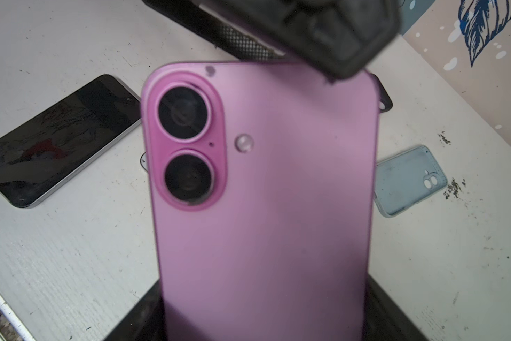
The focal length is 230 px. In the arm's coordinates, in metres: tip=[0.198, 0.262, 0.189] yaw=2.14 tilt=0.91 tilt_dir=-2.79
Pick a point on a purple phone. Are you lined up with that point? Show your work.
Purple phone: pixel (266, 198)
Going straight down, the gripper lands at: (263, 284)
Offset right in the picture ≈ -0.009 m
Offset up in the picture ≈ 0.025 m
Picture right, in the arm's axes = (cos(yaw), sin(yaw)) = (cos(2.14), sin(2.14)) = (-0.539, 0.842)
Picture up, in the arm's axes = (-sin(yaw), cos(yaw)) = (-0.842, -0.539)
Move = offset right × picture right + offset up × picture up = -0.009 × (-0.539, 0.842) + 0.025 × (-0.842, -0.539) = (-0.016, -0.021) m
Target = tip + move = (0.198, 0.262) + (-0.016, -0.021) = (0.182, 0.241) m
Distance to move = √((-0.016)² + (-0.021)²) = 0.026 m
Lined up (within 0.02 m)? 0.026 ≥ 0.02, so no
